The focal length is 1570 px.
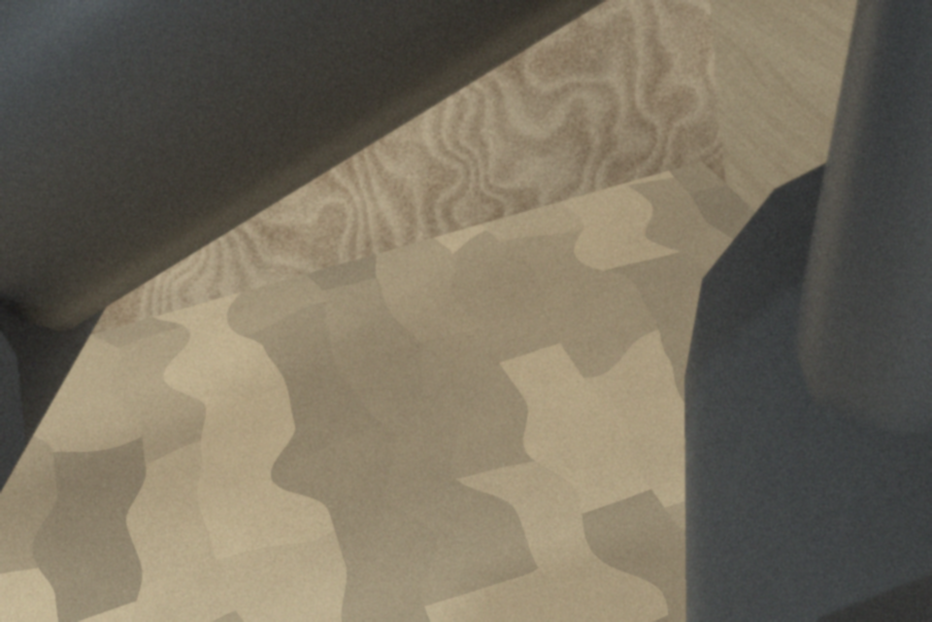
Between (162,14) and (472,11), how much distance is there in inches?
1.92

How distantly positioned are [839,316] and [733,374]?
0.04 metres

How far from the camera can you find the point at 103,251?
29.5 centimetres

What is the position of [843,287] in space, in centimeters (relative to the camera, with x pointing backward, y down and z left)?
(-21.2, -0.3, -5.1)

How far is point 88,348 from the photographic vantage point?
0.75 meters

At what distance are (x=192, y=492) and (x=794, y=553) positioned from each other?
0.46 metres

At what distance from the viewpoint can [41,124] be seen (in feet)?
0.88

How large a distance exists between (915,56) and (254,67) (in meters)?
0.10

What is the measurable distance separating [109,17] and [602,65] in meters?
0.54

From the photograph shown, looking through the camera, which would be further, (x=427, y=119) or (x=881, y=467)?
(x=427, y=119)

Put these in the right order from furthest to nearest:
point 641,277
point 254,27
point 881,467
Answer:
point 641,277 > point 254,27 > point 881,467

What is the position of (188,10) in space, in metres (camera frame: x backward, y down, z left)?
(-0.238, -0.045, 0.042)

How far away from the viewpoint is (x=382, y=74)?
0.24 metres

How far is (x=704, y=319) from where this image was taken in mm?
281

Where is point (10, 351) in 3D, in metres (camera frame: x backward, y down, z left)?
(-0.317, 0.008, 0.092)

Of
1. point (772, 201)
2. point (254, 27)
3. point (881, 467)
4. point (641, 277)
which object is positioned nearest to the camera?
point (881, 467)

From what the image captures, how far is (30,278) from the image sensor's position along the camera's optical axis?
305mm

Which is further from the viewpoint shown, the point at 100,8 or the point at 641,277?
the point at 641,277

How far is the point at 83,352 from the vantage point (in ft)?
2.44

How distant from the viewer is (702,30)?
2.532 feet

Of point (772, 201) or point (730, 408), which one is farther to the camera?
point (772, 201)

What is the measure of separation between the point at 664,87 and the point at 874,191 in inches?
23.17

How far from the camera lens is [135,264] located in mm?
305
